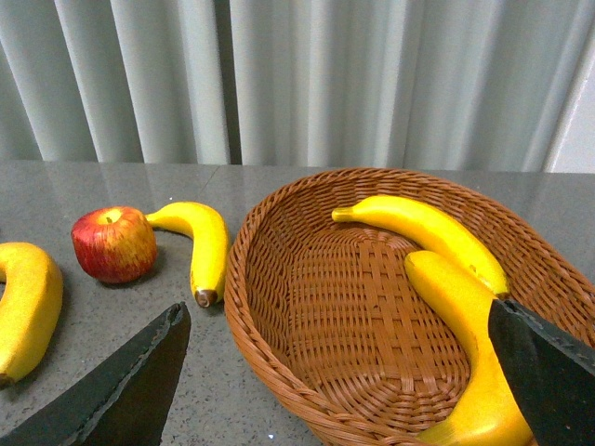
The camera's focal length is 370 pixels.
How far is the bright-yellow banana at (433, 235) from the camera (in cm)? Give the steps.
Physical span: about 15.6 cm
Edges: (360, 202), (501, 266)
Span in pixels = sqrt((501 - 360)^2 + (266 - 202)^2) = 155 px
Distance = focal length * physical span / span in pixels = 370 * 15.6 / 155 = 37.2 cm
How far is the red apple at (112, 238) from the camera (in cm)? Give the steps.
Physical span: about 7.3 cm
Edges: (105, 208), (124, 282)
Span in pixels = sqrt((124 - 105)^2 + (282 - 208)^2) = 76 px
Distance = focal length * physical span / span in pixels = 370 * 7.3 / 76 = 35.5 cm
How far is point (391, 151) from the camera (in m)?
0.652
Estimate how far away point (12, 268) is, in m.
0.313
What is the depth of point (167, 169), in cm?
62.2
